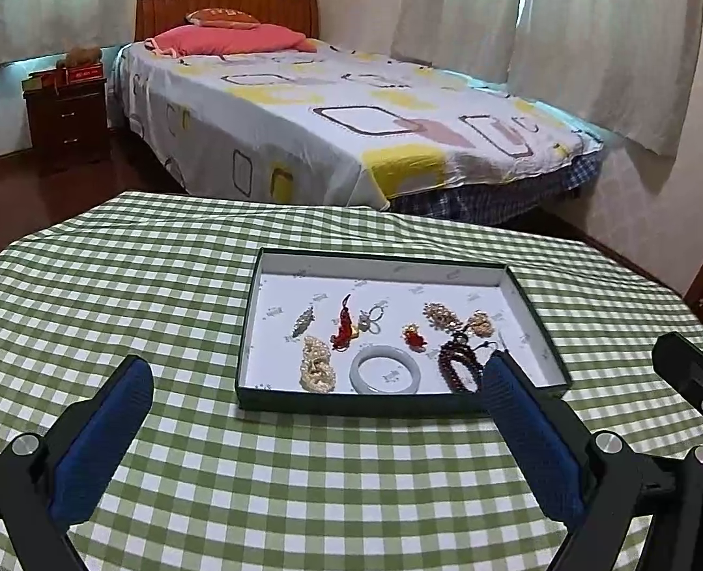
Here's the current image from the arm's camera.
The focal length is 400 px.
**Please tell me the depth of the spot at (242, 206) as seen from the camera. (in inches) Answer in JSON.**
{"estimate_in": 26.0}

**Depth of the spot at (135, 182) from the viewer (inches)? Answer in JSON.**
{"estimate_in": 65.5}

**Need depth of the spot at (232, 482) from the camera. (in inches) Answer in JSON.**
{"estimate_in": 10.9}

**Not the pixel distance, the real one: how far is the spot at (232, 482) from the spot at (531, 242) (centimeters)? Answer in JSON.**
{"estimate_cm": 64.8}

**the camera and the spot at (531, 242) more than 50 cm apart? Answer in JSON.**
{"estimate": true}

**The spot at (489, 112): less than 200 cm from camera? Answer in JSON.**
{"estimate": true}

